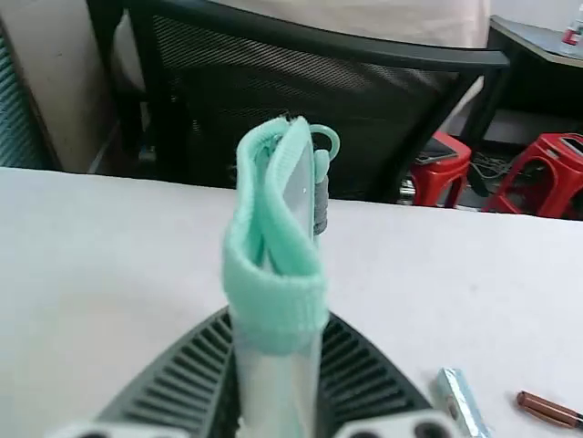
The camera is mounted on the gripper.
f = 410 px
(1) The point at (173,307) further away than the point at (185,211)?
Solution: no
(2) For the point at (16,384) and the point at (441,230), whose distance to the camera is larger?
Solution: the point at (441,230)
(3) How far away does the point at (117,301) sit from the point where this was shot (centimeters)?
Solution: about 33.0 cm
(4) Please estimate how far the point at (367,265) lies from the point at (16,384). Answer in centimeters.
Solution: about 28.9 cm
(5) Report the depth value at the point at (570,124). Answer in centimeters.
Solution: about 208.0 cm
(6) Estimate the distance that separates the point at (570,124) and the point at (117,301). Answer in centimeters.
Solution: about 240.4 cm
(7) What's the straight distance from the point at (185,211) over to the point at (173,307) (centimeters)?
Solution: about 12.4 cm
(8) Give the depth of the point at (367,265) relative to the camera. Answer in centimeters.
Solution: about 39.2 cm
